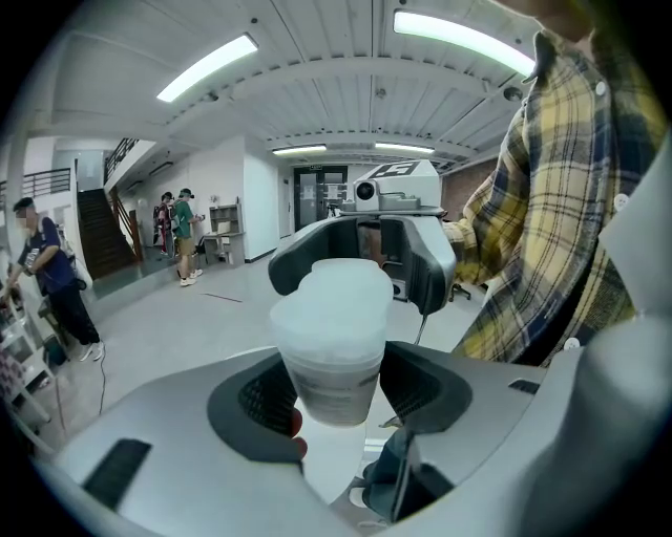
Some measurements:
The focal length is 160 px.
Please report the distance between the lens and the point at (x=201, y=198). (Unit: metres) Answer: approximately 2.76 metres
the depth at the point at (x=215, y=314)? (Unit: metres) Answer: approximately 1.54 metres
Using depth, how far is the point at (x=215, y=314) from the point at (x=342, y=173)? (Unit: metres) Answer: approximately 4.96 metres
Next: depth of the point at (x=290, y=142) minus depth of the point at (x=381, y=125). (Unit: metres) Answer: approximately 0.56 metres
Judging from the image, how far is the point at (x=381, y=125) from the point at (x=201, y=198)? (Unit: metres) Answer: approximately 4.08 metres
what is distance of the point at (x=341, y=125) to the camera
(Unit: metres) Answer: approximately 2.45 metres
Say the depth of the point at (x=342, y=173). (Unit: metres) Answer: approximately 4.62 metres
